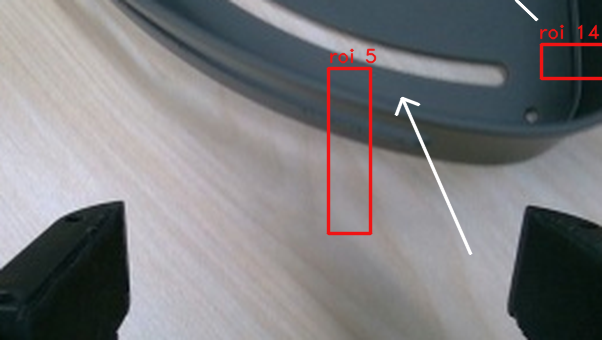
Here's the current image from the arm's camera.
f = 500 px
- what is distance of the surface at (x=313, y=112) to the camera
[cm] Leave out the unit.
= 16.0
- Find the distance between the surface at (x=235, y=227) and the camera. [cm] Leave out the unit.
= 16.6
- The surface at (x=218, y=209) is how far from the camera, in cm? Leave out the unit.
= 16.7
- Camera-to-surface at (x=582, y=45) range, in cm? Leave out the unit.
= 16.5
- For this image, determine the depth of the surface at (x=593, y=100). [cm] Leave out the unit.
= 15.2
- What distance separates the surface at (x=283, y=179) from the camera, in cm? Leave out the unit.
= 16.8
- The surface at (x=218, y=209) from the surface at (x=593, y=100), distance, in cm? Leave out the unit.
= 11.8
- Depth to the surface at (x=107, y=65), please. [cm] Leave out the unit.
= 17.6
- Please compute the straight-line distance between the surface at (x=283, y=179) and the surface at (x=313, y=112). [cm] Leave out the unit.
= 2.5
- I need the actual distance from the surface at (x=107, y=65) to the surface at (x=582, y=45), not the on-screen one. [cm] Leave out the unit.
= 15.8
